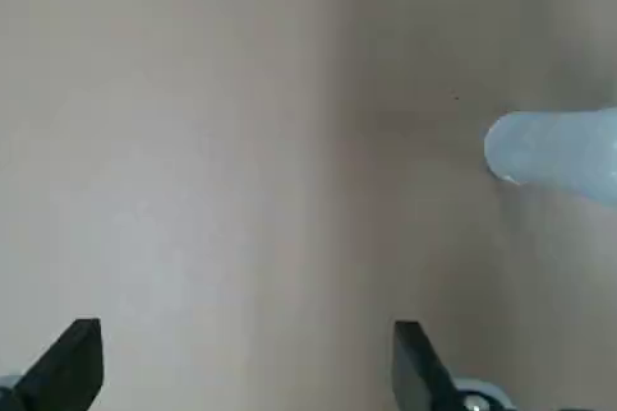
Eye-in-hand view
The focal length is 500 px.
Fingertips to the drink bottle, what's the distance (cm)? Roughly is fine. Just the number.
37
